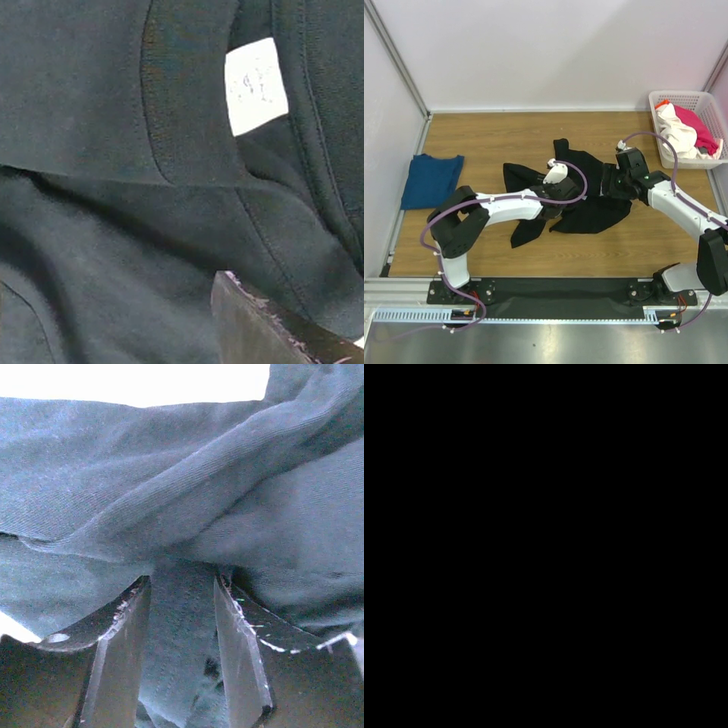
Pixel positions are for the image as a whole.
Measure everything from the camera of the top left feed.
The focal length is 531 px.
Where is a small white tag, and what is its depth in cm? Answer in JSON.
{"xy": [257, 83], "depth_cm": 21.2}
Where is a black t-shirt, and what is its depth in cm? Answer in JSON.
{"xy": [4, 98], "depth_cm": 22.2}
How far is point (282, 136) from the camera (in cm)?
21.8
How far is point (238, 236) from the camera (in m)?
0.234
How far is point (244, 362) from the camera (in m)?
0.120
